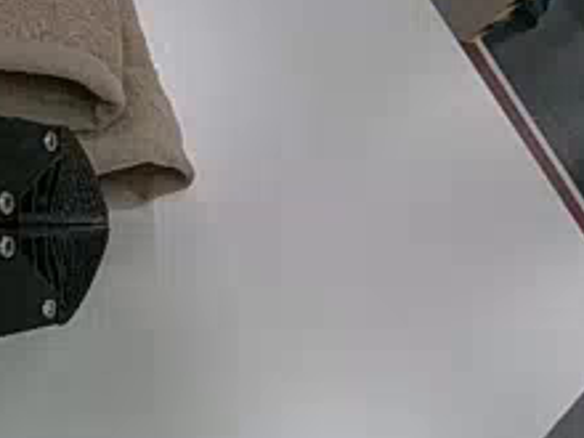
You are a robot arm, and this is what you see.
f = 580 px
For the point at (x=457, y=434) and the point at (x=564, y=9), which is farther from the camera?
The point at (x=564, y=9)
how far between the point at (x=564, y=9) and the point at (x=558, y=33)
(in m)
0.692 m
Say the depth of the point at (x=298, y=131). (in m)
0.334 m
Going by depth from the camera, is the point at (x=420, y=152) the nearer one relative to the point at (x=78, y=362)?
No
